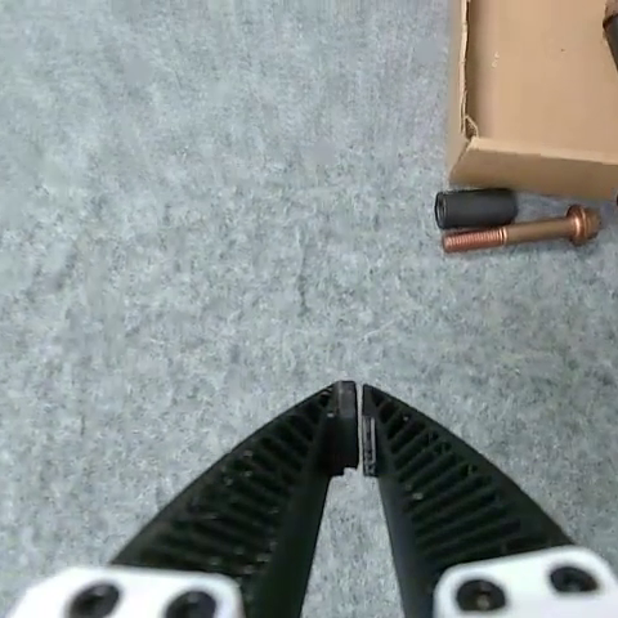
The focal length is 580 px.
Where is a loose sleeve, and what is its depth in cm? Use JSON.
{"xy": [475, 206], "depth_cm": 27.6}
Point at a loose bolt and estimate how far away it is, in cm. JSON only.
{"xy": [520, 233], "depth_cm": 27.8}
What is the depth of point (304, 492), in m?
0.102
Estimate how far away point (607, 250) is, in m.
0.288
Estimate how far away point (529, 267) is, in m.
0.285
